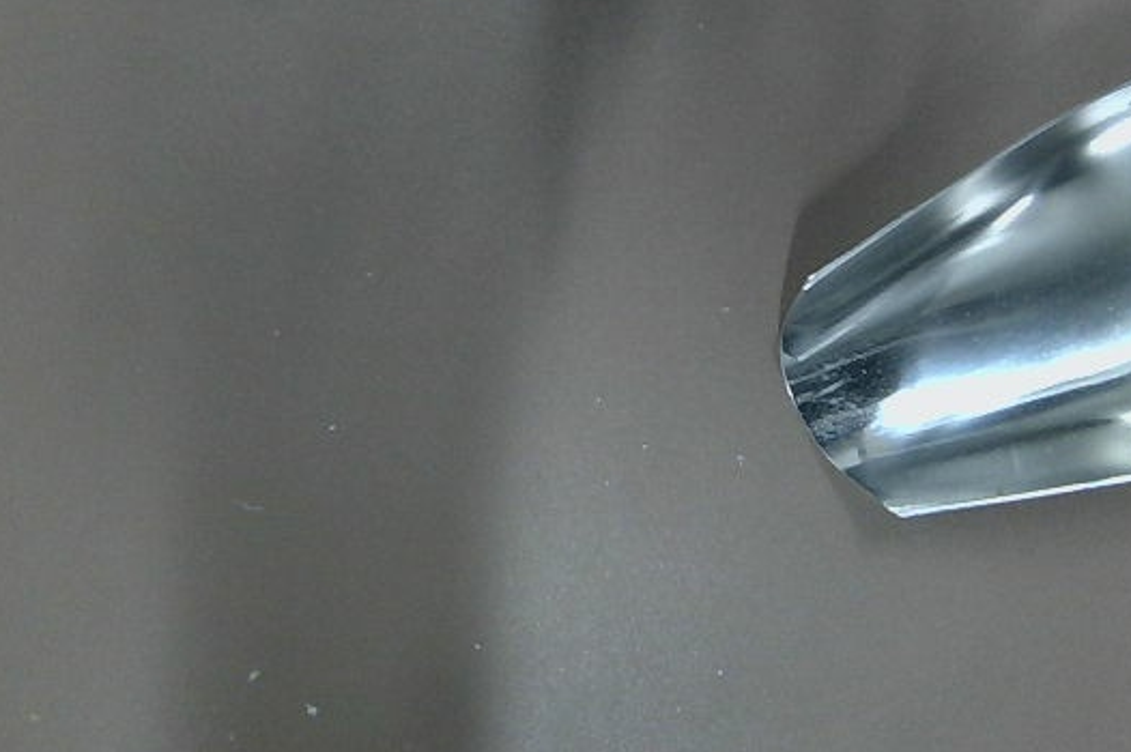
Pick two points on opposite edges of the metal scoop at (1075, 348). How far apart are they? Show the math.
Actual size ≈ 9.5 cm
Endpoints: (1038, 131), (1098, 483)
Apparent size = √((1098 − 1038)² + (483 − 131)²) = 357 px
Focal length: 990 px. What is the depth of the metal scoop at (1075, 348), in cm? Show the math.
Depth = focal length × actual size / apparent size = 990 × 9.5 / 357 = 26.3 cm
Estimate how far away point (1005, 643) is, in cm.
28.9
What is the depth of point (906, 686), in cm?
29.0
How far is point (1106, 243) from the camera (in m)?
0.25
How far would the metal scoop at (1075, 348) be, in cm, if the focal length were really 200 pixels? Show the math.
Depth = focal length × actual size / apparent size = 200 × 9.5 / 357 = 5.3 cm
